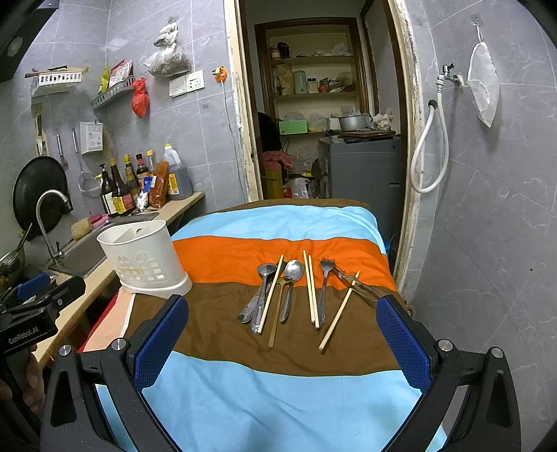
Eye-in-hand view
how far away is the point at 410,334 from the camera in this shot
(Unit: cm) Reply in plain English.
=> The depth of the point at 410,334 is 7 cm.
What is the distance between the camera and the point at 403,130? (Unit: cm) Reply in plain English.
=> From the viewpoint of this photo, the point at 403,130 is 82 cm away.
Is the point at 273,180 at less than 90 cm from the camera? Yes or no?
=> No
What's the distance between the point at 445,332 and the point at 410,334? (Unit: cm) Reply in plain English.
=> The point at 445,332 and the point at 410,334 are 99 cm apart.
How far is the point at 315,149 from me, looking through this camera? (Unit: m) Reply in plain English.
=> The camera sees the point at 315,149 at a depth of 2.04 m.
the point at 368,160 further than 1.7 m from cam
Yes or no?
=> No
